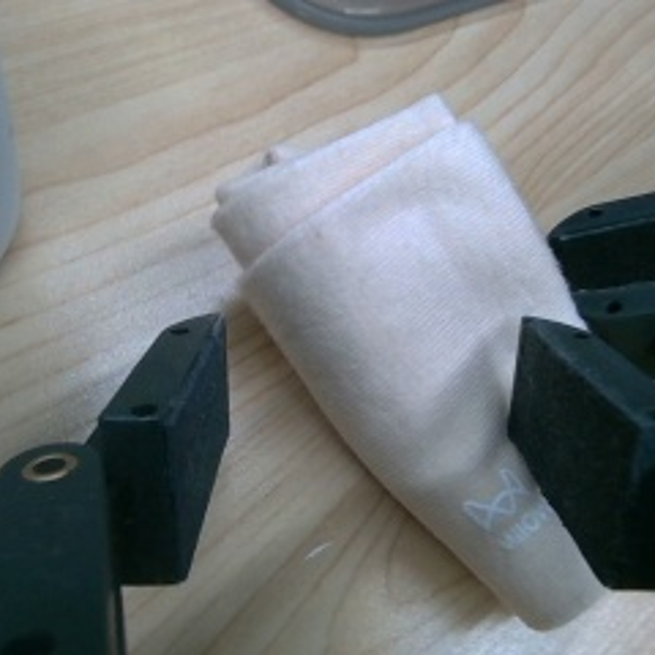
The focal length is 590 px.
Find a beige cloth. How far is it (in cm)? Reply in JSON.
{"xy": [380, 233], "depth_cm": 9.5}
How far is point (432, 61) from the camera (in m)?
0.191
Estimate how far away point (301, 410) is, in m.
0.123
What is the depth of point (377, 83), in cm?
17.9
